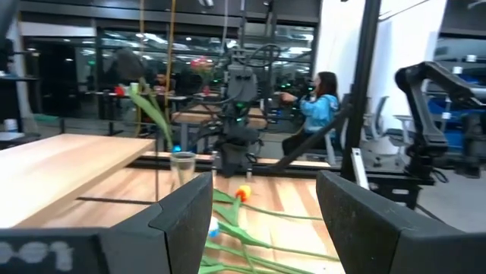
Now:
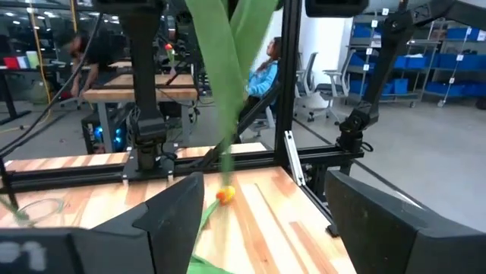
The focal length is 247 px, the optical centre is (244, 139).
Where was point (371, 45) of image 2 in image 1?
hidden
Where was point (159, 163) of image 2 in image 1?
[241, 162]
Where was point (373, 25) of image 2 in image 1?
[457, 71]
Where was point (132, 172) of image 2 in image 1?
[220, 165]
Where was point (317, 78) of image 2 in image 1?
[386, 122]
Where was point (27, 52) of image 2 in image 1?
[131, 84]
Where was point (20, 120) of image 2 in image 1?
[116, 136]
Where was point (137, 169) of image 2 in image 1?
[222, 165]
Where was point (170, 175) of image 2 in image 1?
[249, 172]
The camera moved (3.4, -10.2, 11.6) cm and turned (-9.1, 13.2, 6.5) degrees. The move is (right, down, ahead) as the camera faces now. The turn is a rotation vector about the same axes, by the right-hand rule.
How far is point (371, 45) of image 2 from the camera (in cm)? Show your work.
Match in image 1: hidden, so can't triangulate
Depth ≈ 455.2 cm
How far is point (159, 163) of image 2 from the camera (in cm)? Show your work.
Match in image 1: (241, 162)
Lens distortion: small
With the camera's turn undone = (241, 162) rotated by (9.1, -13.2, -6.5) degrees = (183, 126)
Parallax in y = 126 - 163 = -37 px
Pixels from centre = 126 - 139 = -13 px
Depth = (focal length × move down - pixels from centre × move ahead) / parallax = (247 × (-10.2) - (-13) × 11.6) / (-37) = (-2519.4 - (-150.8)) / (-37) = -2368.6 / (-37) = 64.0 cm
